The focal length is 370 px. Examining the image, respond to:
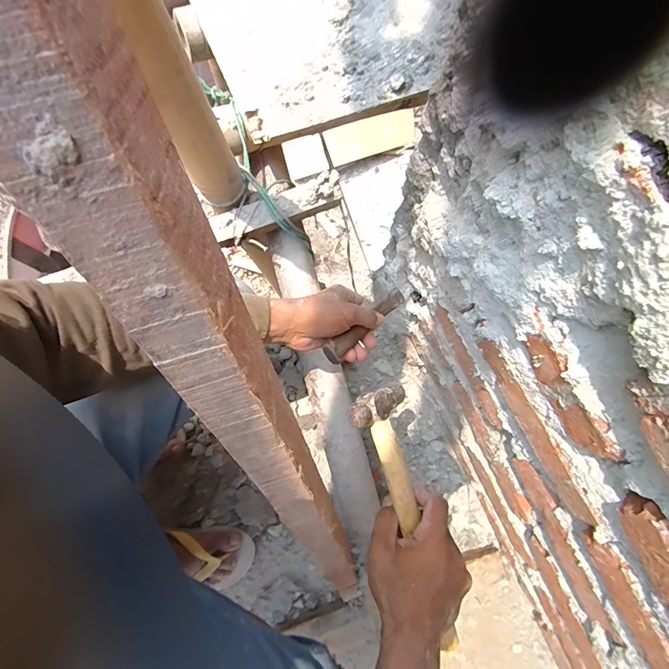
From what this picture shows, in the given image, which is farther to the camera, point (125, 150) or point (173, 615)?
point (173, 615)

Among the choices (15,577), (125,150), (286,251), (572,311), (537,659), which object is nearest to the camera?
(125,150)

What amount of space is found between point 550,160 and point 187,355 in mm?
215

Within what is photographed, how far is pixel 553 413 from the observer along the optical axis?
0.981ft

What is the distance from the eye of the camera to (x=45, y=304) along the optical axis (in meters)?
0.296

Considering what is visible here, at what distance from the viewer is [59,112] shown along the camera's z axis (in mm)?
81

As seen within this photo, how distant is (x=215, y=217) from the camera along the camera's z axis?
0.504 meters

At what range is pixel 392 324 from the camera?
65.1 cm

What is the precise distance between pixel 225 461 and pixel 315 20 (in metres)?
0.717

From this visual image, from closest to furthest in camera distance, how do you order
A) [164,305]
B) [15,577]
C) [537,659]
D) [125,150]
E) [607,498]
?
[125,150], [164,305], [607,498], [15,577], [537,659]

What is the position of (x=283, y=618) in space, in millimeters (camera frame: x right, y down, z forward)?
(-86, 482, 625)

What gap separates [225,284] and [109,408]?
1.064ft

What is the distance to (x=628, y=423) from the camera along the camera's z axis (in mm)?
236

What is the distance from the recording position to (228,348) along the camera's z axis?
14.7 cm

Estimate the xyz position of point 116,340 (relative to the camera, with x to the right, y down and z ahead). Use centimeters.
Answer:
(-19.2, 0.5, 32.6)

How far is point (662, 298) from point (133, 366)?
38.9cm

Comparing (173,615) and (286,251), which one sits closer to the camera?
(173,615)

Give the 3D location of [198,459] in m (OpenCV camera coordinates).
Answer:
(-0.250, 0.229, 0.675)

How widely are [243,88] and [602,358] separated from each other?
0.524 metres

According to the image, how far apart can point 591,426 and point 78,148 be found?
1.033 ft

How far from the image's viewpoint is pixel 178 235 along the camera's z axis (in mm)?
115

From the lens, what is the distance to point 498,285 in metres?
0.287

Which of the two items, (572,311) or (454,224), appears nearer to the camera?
(572,311)
